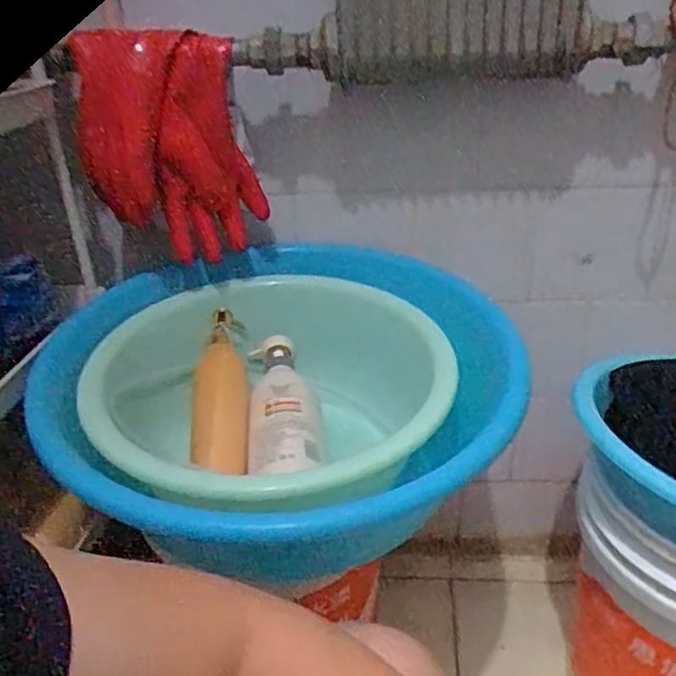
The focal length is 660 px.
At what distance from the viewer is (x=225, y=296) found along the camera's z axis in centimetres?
78.3

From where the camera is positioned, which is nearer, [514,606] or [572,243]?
[572,243]

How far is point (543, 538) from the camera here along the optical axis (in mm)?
1007

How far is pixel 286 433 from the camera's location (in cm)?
62.1

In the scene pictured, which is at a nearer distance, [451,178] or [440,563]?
[451,178]

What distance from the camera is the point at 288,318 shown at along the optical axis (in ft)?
2.641

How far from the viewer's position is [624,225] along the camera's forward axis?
798mm

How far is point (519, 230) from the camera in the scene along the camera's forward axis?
2.718 ft

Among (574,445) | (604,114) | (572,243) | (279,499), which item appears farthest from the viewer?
(574,445)

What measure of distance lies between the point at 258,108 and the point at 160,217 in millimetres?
181

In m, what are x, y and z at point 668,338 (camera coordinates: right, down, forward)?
(0.453, 0.001, 0.898)

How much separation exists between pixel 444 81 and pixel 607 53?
0.168 m

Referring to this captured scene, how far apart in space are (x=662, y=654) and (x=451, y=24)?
67.2 centimetres

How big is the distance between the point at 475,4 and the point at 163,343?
1.586ft

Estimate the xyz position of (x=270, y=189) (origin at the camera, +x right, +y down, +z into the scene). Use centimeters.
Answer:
(-8.6, -19.1, 84.3)

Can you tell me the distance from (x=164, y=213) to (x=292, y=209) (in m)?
0.159

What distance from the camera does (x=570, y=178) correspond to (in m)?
0.786

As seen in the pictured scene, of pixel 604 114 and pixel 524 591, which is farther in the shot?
pixel 524 591

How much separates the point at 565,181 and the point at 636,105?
0.109 m

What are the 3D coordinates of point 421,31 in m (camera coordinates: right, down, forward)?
(0.077, -0.282, 0.603)

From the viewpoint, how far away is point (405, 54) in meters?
0.637

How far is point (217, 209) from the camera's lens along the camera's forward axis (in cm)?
77.1

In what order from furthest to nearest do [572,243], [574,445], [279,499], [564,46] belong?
[574,445] > [572,243] > [564,46] > [279,499]
